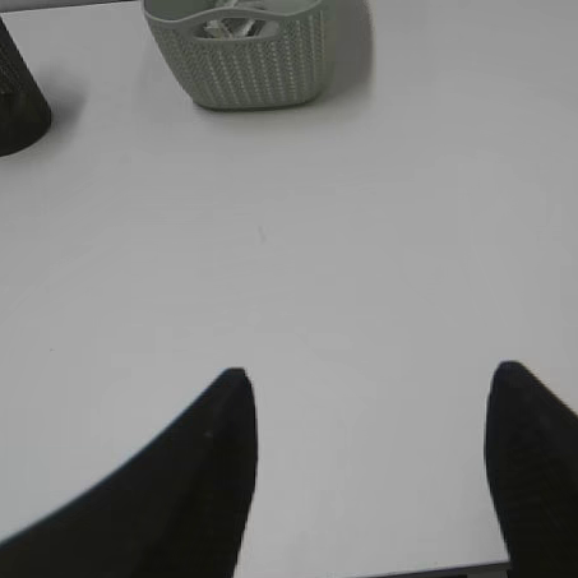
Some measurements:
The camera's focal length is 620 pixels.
Would the gripper have to move left or right to meet the basket at 281,66? -> left
How far should the fingers shift up or down, in the wrist frame, to be in line with the basket at 281,66? -> 2.3 cm up
What's the distance to the basket at 281,66 from the camera position? -> 49.3 cm
